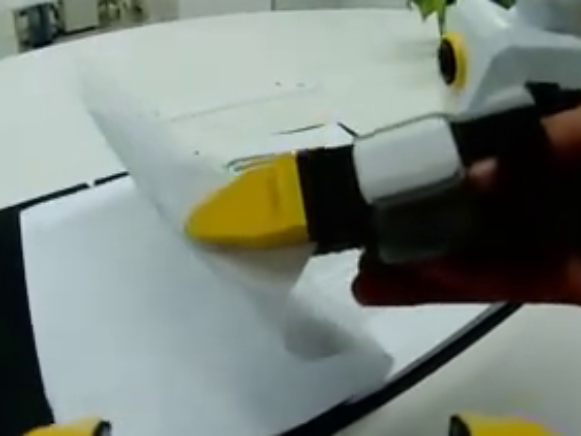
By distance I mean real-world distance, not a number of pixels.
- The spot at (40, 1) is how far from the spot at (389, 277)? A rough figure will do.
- Roughly 244 cm in a straight line.
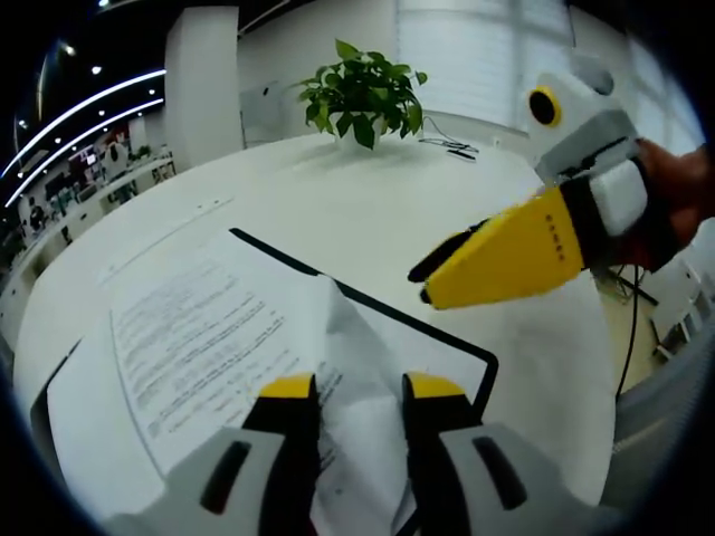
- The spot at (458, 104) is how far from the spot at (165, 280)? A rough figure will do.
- Roughly 232 cm in a straight line.
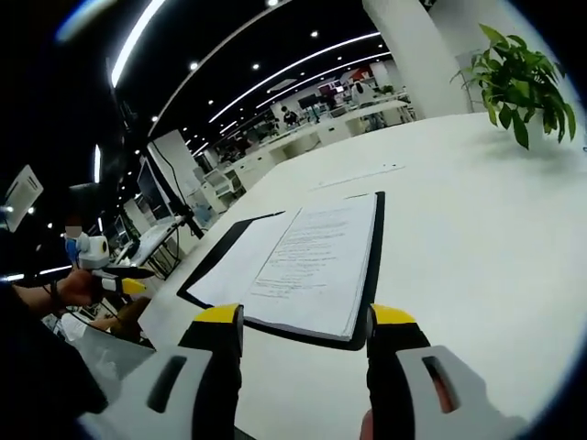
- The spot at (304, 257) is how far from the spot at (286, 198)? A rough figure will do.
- Roughly 33 cm in a straight line.
